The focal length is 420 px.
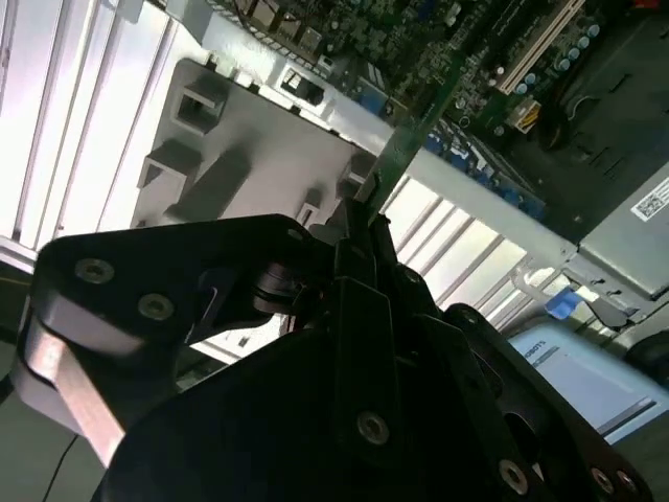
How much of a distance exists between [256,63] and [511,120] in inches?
8.97

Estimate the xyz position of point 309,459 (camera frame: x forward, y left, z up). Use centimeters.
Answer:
(6.3, 0.4, -3.2)

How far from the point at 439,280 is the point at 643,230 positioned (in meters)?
0.235

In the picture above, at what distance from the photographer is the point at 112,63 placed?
1.155 ft

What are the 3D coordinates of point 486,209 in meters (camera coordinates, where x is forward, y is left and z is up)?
(0.220, -0.082, 0.020)

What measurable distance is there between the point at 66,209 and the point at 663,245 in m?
0.510

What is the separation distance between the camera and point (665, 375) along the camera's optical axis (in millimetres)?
480

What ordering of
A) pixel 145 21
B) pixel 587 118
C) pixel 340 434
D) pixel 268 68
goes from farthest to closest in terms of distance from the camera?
pixel 145 21 > pixel 587 118 > pixel 268 68 > pixel 340 434

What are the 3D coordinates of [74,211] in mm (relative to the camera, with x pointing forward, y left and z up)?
(433, 272, 38)

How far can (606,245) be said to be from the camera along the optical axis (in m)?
0.231

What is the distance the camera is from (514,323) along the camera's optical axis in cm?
47.0

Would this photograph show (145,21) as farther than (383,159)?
Yes

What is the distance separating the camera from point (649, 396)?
1.574 feet

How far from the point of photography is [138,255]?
0.083 meters

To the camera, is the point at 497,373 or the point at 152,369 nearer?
the point at 152,369

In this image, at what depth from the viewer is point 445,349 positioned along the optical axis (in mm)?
92

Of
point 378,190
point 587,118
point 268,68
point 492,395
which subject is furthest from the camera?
point 587,118

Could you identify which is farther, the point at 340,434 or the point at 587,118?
the point at 587,118

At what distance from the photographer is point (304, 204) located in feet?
1.240

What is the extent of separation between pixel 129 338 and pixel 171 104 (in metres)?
0.345

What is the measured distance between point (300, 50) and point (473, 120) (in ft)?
0.499

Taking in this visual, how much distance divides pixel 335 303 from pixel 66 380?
0.053 meters

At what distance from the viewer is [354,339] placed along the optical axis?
83mm
